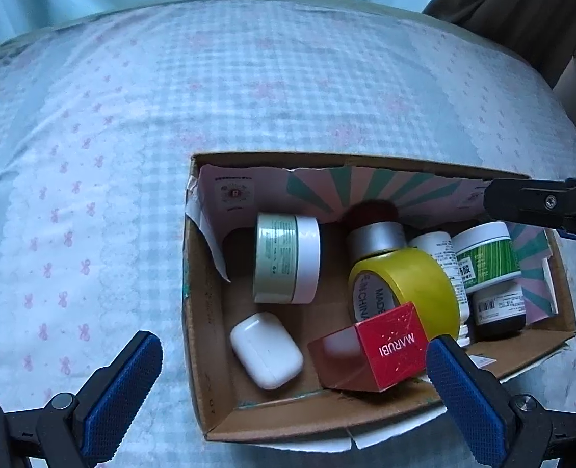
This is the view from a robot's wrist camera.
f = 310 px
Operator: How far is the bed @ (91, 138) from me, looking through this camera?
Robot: Around 30.3 centimeters.
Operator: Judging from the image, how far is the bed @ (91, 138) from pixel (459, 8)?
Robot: The distance is about 85.7 centimeters.
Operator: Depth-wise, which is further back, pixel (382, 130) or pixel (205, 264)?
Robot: Pixel (382, 130).
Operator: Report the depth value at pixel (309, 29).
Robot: Estimated at 42.8 centimeters.
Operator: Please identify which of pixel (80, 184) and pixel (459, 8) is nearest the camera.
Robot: I'd say pixel (80, 184).
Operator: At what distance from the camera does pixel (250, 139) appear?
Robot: The camera is 32.4 centimeters from pixel (250, 139).
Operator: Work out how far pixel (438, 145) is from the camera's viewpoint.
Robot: Close to 36.5 centimeters.
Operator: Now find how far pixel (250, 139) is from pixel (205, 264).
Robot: roughly 17.5 centimeters
